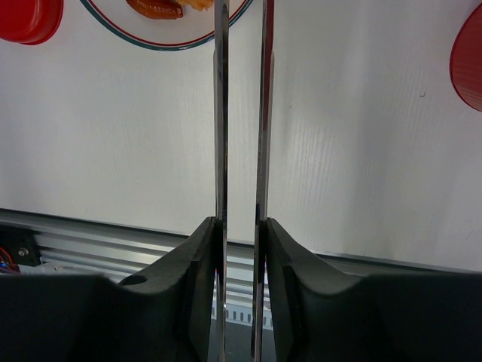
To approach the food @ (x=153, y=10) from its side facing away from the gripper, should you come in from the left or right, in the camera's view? left
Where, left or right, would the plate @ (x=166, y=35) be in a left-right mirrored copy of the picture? right
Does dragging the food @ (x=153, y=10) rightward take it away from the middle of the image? no
